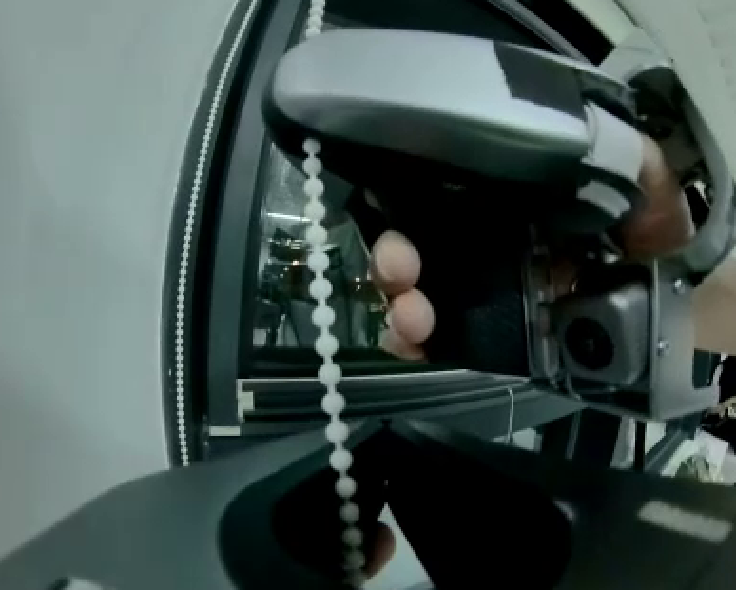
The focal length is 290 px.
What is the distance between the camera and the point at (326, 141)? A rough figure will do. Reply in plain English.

The point at (326, 141) sits 7 cm from the camera.

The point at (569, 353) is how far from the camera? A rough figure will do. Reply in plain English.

The estimated depth of the point at (569, 353) from the camera is 10 cm.

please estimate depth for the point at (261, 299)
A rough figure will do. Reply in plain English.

The camera is separated from the point at (261, 299) by 29 cm.

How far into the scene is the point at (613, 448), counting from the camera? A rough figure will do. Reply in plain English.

In this image, the depth of the point at (613, 448) is roughly 50 cm.

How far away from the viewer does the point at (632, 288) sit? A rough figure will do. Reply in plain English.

The range from the camera to the point at (632, 288) is 8 cm.

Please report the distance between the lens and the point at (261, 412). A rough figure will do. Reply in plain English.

From where the picture was taken, the point at (261, 412) is about 27 cm away.

